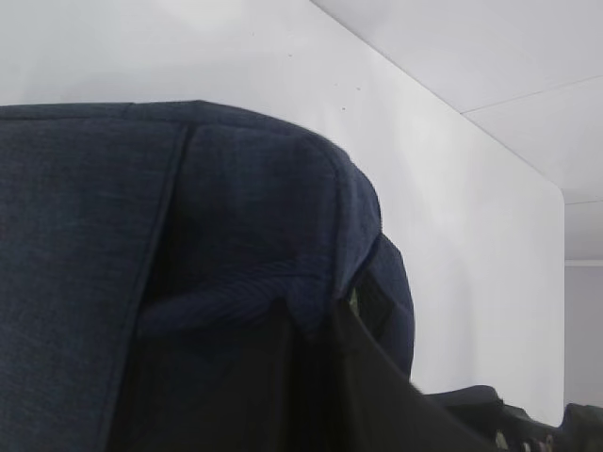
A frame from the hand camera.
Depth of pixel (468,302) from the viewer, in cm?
Approximately 56.7 centimetres.
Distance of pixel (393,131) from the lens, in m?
Approximately 0.502 metres.
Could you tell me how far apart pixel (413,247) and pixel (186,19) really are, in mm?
Approximately 318 millimetres.
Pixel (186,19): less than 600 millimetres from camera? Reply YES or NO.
YES.
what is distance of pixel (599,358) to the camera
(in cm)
Approximately 103.6 centimetres.
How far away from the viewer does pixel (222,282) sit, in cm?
Approximately 12.8 centimetres.
